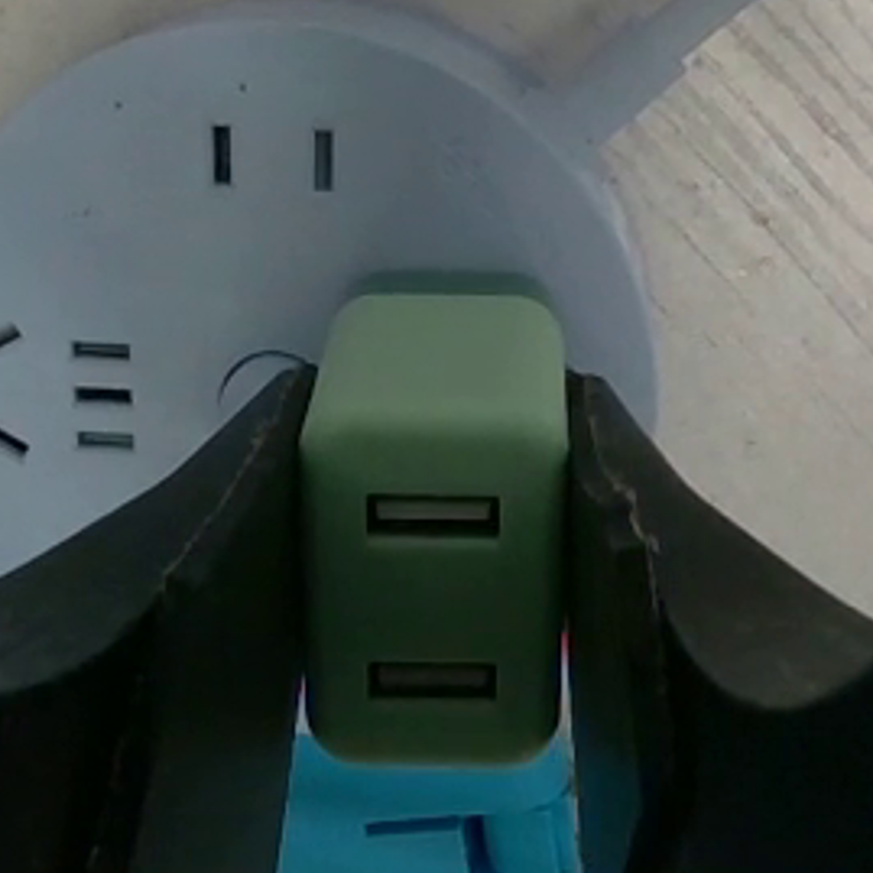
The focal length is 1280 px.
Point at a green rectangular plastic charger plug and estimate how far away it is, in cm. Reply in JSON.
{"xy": [436, 436], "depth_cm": 12.1}
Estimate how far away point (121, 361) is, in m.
0.163
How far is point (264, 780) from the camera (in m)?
0.117
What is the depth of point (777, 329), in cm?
19.0
